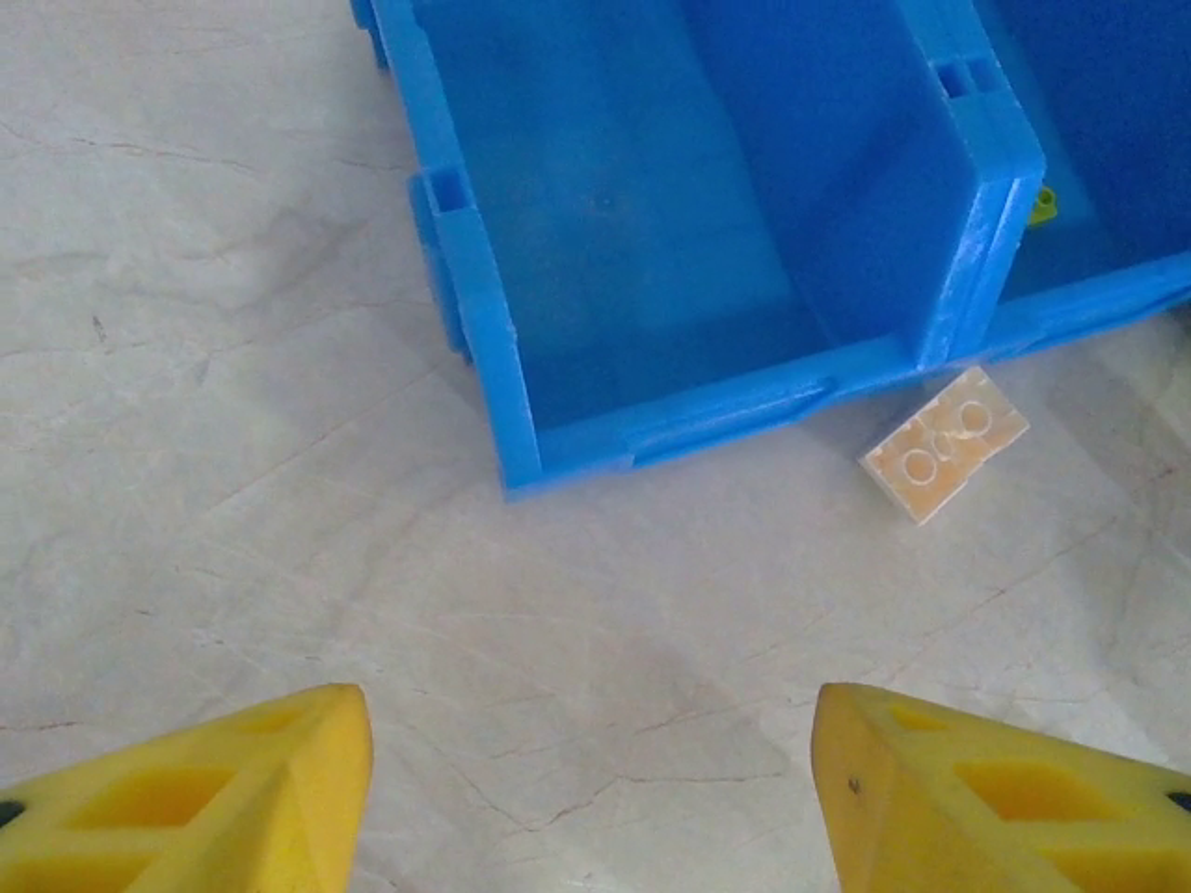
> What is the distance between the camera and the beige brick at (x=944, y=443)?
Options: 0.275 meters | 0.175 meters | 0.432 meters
0.275 meters
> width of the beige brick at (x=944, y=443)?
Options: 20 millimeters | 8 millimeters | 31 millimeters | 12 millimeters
31 millimeters
